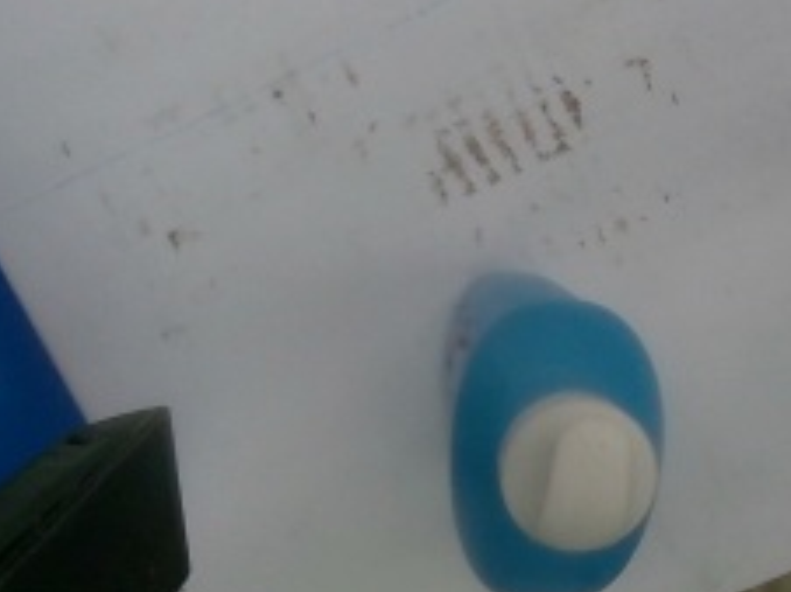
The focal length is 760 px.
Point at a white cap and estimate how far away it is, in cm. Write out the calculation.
Position in the image: (579, 464)
Opposite edges: (502, 471), (656, 471)
Span in the image = 656 - 502 = 154 px
Real span ~ 3.1 cm
Depth = focal length * real span / span in the image = 760 * 3.1 / 154 = 15.3 cm
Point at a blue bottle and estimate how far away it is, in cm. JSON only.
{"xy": [554, 387], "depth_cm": 16.7}
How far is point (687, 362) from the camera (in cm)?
34.9
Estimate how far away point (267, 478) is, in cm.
34.8
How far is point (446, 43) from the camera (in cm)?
31.8
